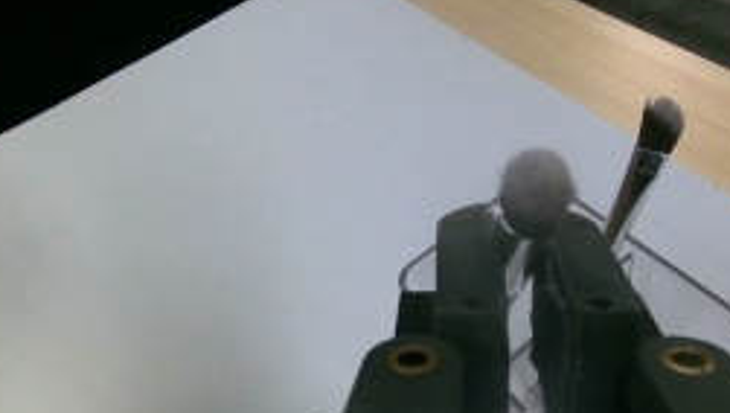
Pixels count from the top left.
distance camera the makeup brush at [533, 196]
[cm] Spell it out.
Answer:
Eight centimetres
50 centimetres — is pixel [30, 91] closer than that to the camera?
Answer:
No
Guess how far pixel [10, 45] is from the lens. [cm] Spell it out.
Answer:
Seventy-six centimetres
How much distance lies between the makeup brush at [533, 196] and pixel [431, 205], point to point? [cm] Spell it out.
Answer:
Twenty-six centimetres
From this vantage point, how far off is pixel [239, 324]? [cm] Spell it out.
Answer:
Thirty-three centimetres
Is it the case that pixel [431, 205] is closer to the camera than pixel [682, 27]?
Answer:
Yes
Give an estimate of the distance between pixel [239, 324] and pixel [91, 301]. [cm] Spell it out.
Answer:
Nine centimetres
